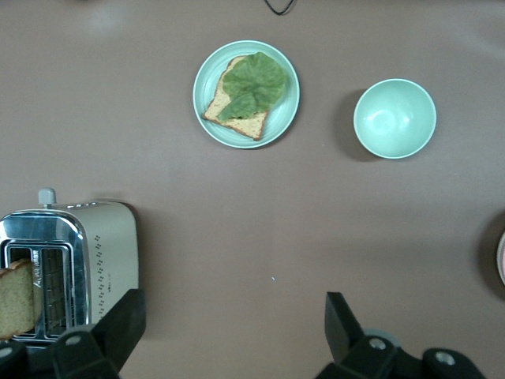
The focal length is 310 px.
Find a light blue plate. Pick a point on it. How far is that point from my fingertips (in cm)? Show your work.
Where the fingertips would meet: at (235, 308), depth ~ 16.4 cm
Light blue plate: at (282, 112), depth ~ 57.5 cm
Forward = object depth - fingertip depth = 57.5 - 16.4 = 41.1 cm
Right of the fingertips ~ 6.3 cm
Down from the fingertips ~ -21.3 cm
Straight-line distance = sqrt(forward**2 + right**2 + down**2) = sqrt(41.1**2 + 6.3**2 + (-21.3)**2) = 46.7 cm
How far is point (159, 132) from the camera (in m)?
0.607
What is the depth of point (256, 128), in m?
0.571
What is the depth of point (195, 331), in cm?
62.2
